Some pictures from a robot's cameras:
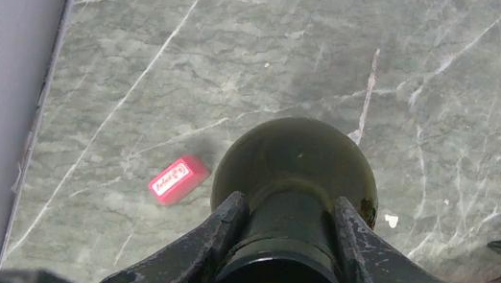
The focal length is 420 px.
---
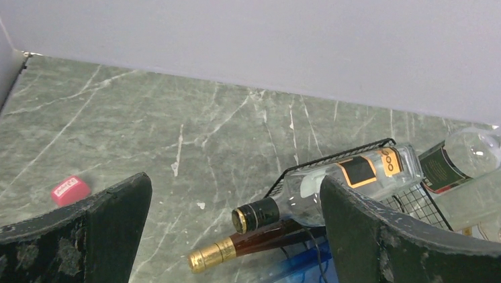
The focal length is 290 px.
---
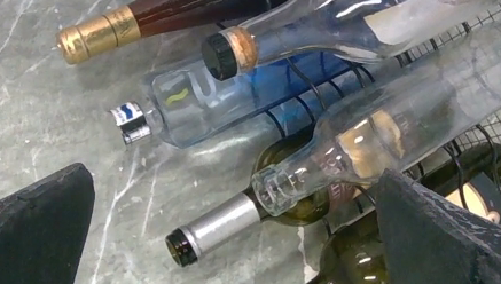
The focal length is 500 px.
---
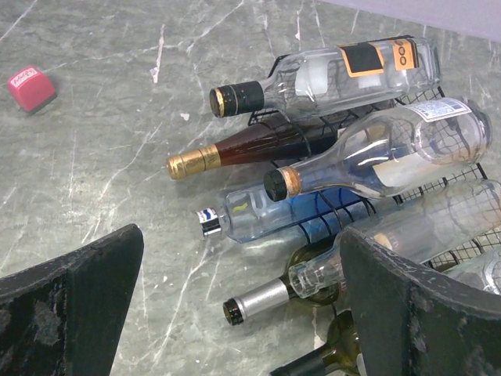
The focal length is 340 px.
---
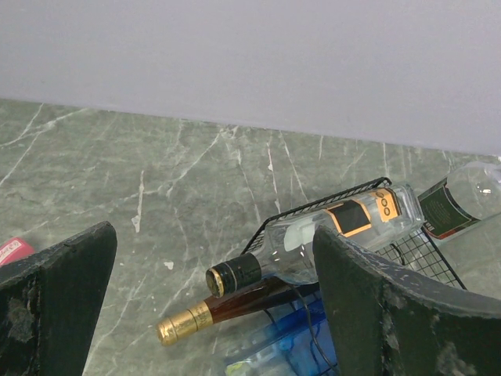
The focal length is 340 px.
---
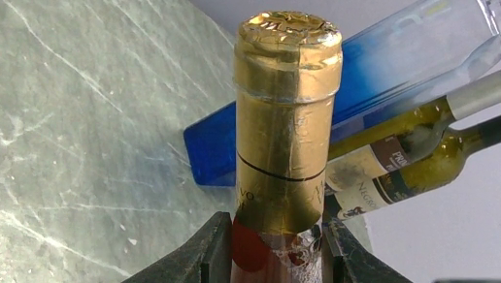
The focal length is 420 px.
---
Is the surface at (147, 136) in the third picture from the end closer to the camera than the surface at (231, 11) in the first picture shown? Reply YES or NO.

NO

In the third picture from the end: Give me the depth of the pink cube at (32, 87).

39.7 centimetres

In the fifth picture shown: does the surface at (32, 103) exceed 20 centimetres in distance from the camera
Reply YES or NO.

YES

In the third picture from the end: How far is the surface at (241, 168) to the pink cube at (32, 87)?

27.2 centimetres

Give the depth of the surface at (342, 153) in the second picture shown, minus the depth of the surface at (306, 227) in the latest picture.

44.5 centimetres

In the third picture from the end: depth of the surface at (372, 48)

35.2 centimetres

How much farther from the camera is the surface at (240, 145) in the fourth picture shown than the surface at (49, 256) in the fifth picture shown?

32.6 centimetres

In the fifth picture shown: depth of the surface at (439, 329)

6.3 centimetres

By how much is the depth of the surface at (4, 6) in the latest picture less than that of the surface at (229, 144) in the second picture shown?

22.0 centimetres

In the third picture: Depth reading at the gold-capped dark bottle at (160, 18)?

40.6 centimetres

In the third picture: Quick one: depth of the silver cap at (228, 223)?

38.0 centimetres

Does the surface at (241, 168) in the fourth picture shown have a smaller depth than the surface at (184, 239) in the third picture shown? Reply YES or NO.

NO

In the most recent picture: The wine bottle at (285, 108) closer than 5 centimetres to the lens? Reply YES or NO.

NO

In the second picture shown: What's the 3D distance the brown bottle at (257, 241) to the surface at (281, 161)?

18.3 centimetres

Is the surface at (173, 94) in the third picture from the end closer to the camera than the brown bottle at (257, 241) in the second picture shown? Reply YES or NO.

NO

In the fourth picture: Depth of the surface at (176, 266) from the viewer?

41.5 centimetres

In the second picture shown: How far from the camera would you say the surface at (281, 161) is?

55.0 centimetres

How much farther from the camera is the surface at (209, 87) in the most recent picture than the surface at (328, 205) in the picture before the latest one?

11.4 centimetres

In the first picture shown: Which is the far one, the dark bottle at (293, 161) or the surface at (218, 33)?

The surface at (218, 33)

